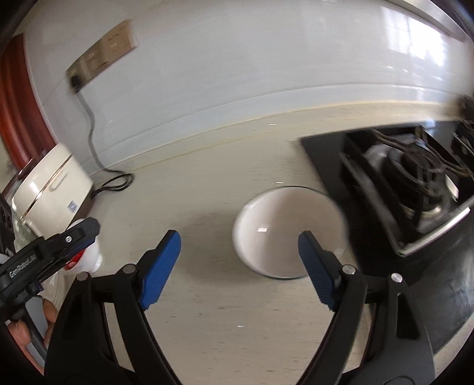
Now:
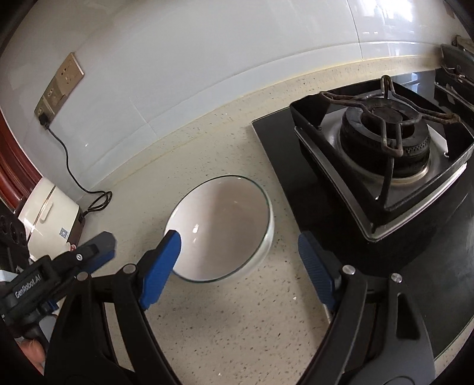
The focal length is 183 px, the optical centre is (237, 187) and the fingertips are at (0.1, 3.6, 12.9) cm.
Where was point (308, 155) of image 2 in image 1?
[349, 178]
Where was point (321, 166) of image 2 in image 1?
[362, 190]
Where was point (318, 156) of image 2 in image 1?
[362, 181]
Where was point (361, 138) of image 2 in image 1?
[400, 176]
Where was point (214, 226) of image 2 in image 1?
[276, 229]
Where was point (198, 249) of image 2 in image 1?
[262, 247]
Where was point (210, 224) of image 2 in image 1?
[273, 227]
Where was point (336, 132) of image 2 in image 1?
[378, 165]
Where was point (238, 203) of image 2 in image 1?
[308, 212]
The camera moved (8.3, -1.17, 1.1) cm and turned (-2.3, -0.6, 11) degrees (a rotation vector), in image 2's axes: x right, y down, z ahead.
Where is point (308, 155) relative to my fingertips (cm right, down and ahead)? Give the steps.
In image 1: (349, 178)
Lens distortion: too large to triangulate
Depth ≈ 23.8 cm
Right of the camera ≈ 9.8 cm
Down from the camera ≈ -4.4 cm
From the fingertips = (right, down, depth) − fingertips = (9.8, -4.4, 23.8) − (0.1, 3.6, 12.9) = (9.7, -8.0, 10.9) cm
If I closed now, would that point be between the fingertips? no
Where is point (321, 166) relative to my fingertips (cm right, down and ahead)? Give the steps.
In image 1: (362, 190)
Lens distortion: too large to triangulate
Depth ≈ 20.4 cm
Right of the camera ≈ 10.2 cm
Down from the camera ≈ -2.5 cm
From the fingertips = (right, down, depth) − fingertips = (10.2, -2.5, 20.4) − (0.1, 3.6, 12.9) = (10.1, -6.1, 7.5) cm
If I closed now, would that point be between the fingertips? no
